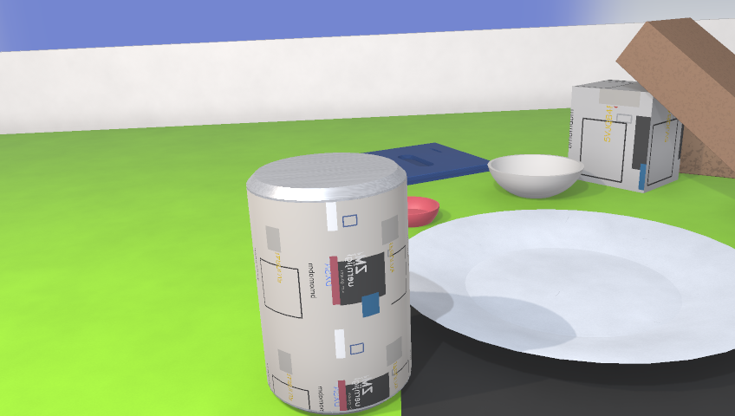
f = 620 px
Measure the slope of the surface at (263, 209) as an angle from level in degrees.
~90 deg.
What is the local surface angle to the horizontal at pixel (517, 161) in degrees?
~66 deg.
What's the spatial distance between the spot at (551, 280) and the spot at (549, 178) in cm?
~17.6 centimetres.
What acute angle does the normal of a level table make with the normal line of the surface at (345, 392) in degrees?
~90 deg.
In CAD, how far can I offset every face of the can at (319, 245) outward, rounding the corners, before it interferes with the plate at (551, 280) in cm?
~1.6 centimetres.
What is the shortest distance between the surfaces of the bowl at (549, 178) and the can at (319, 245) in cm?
~27.4 centimetres.
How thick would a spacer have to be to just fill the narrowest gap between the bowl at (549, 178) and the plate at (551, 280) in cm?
~6.5 centimetres.
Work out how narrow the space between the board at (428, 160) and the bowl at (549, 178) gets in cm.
~5.0 centimetres.
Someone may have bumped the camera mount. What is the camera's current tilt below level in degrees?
~18 deg.
